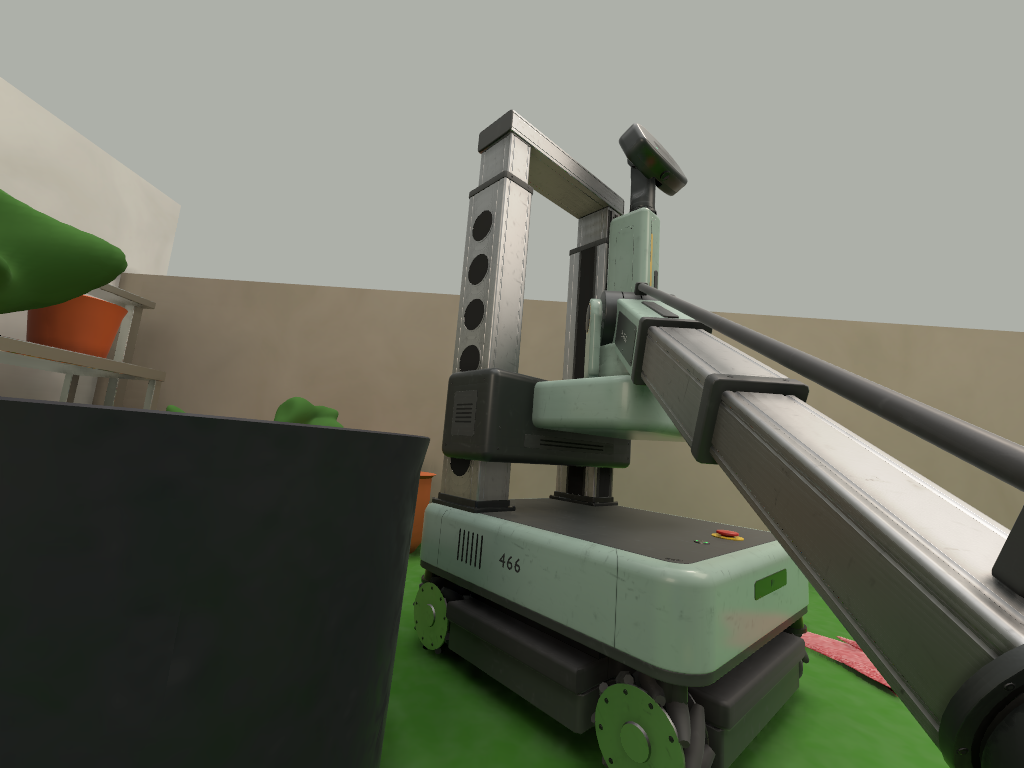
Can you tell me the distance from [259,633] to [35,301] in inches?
56.64

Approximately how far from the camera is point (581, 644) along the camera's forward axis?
587mm

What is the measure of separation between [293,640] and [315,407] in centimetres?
130.3

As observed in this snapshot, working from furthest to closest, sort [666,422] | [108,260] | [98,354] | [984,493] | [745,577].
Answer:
[984,493] → [98,354] → [108,260] → [666,422] → [745,577]

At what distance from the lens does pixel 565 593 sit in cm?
56.8

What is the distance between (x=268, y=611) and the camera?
303mm

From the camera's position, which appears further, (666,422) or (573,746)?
(666,422)

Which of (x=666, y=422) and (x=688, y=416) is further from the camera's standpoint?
(x=666, y=422)

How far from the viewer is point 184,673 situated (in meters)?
0.267

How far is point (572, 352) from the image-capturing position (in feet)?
3.681

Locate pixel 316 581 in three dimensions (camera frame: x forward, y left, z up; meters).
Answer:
(0.332, 0.151, -0.153)

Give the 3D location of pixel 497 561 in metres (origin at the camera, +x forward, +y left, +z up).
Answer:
(0.669, 0.023, -0.276)

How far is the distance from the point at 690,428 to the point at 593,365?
0.395 metres

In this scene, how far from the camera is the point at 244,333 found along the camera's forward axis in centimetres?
182.0

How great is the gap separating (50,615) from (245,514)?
9.9 centimetres

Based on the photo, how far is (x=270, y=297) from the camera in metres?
1.841

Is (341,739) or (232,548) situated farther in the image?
(341,739)

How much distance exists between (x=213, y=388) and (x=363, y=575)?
5.906 ft

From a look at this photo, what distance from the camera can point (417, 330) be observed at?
5.908ft

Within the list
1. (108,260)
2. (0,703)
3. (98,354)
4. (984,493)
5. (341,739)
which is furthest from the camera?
(984,493)

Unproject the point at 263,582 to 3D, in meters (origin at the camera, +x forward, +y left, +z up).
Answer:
(0.300, 0.173, -0.138)

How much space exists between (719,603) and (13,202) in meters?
1.676

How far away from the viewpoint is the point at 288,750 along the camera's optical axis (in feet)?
1.035
